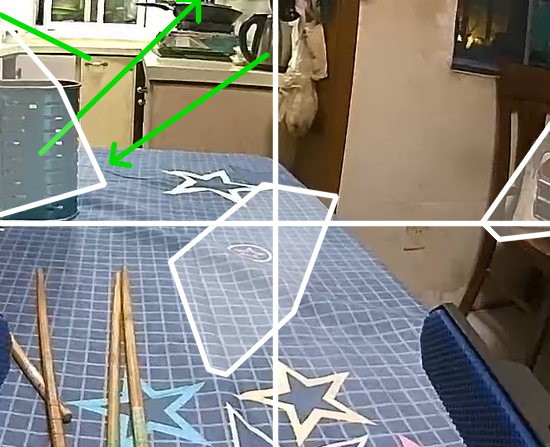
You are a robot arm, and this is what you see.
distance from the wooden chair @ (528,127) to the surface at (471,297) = 0.66 m.
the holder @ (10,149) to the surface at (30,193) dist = 0.05 m.
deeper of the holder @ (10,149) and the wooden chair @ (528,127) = The wooden chair.
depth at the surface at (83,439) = 0.23 m.
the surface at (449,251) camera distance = 1.79 m.
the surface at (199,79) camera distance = 1.60 m.
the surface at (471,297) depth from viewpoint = 1.84 m.
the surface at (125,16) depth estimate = 3.24 m.
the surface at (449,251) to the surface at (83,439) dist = 1.72 m.
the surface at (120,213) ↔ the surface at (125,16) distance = 3.19 m.
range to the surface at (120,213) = 0.53 m.
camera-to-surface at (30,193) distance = 0.47 m.
